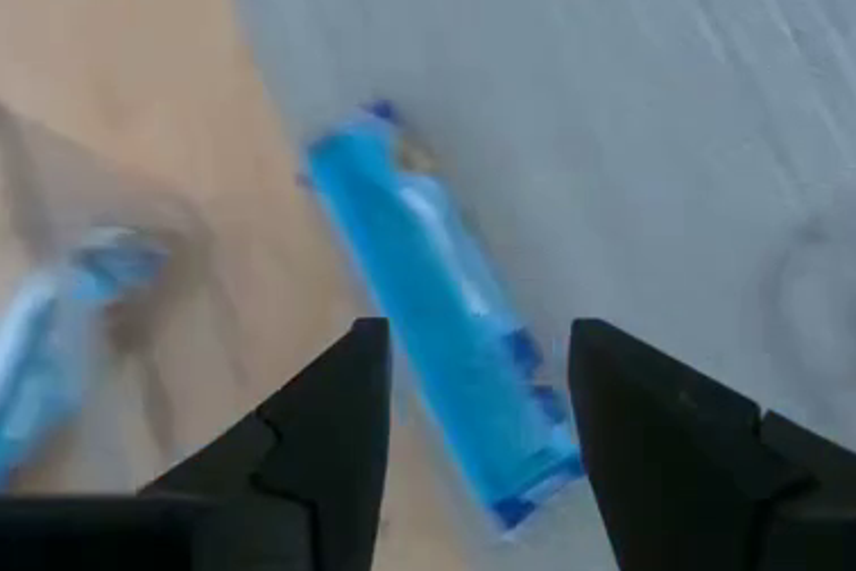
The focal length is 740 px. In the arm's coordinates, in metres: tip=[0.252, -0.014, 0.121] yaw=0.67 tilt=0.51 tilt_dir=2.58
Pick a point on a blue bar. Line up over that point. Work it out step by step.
Blue bar: at (442, 300)
Where the gripper would land: (515, 325)
Offset right in the image ≈ -0.022 m
Offset up in the image ≈ 0.007 m
Image right, in the arm's axes = (cos(yaw), sin(yaw)) = (cos(0.67), sin(0.67)) = (0.784, 0.621)
Image up, in the arm's axes = (-sin(yaw), cos(yaw)) = (-0.621, 0.784)
Move = offset right × image right + offset up × image up = -0.022 × (0.784, 0.621) + 0.007 × (-0.621, 0.784) = (-0.022, -0.008) m
New position = tip + move = (0.252, -0.014) + (-0.022, -0.008) = (0.230, -0.022) m
Length of the move = √((-0.022)² + (-0.008)²) = 0.023 m
Already lined up (within 0.02 m)? 0.023 ≥ 0.02, so no
